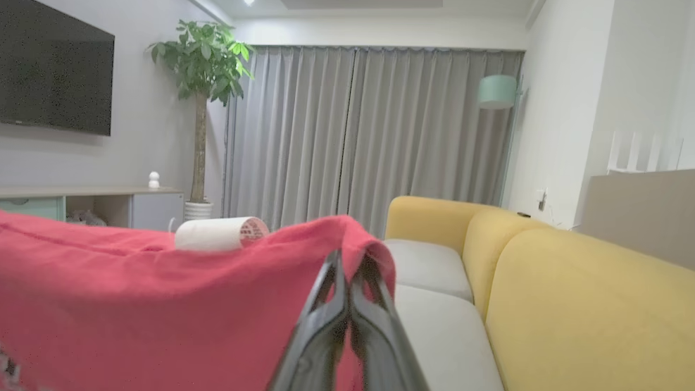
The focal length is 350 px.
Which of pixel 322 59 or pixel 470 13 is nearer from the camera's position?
pixel 470 13

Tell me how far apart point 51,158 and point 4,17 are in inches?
31.19

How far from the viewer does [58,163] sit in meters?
2.224

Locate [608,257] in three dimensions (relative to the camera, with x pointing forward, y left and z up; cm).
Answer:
(65.1, -50.2, -11.8)

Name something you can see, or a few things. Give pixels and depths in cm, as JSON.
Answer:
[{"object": "sofa seat", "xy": [451, 353], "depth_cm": 82.5}]

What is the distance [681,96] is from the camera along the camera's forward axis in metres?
1.249

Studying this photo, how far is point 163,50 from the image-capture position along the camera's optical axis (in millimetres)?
2886

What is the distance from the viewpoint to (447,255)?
2.102 m

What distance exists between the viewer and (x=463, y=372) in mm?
738

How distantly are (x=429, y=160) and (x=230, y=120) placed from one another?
217.7 cm

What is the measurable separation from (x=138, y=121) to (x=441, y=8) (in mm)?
2690

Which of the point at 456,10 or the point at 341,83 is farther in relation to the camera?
the point at 341,83

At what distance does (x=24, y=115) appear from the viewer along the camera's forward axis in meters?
1.954

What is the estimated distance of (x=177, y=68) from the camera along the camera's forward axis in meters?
2.954

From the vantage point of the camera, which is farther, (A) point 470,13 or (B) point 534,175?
(A) point 470,13

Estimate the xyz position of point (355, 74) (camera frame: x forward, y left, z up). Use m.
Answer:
(3.527, -0.076, 1.172)

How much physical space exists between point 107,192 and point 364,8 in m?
2.618

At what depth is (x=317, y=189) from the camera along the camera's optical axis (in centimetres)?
364.5
